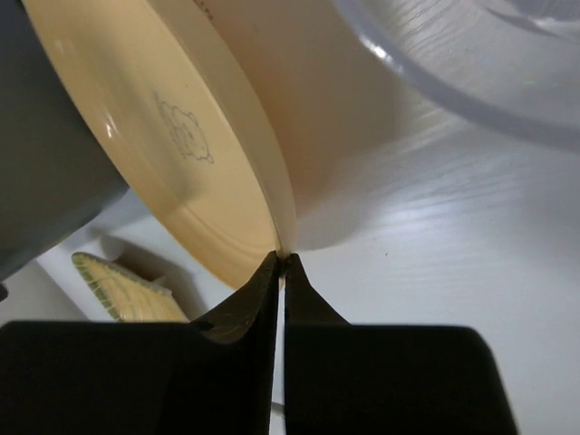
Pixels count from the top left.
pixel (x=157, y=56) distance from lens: 7 inches.
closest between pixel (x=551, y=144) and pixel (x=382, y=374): Pixel (x=382, y=374).
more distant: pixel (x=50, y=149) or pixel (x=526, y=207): Pixel (x=50, y=149).
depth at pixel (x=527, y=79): 4 inches.
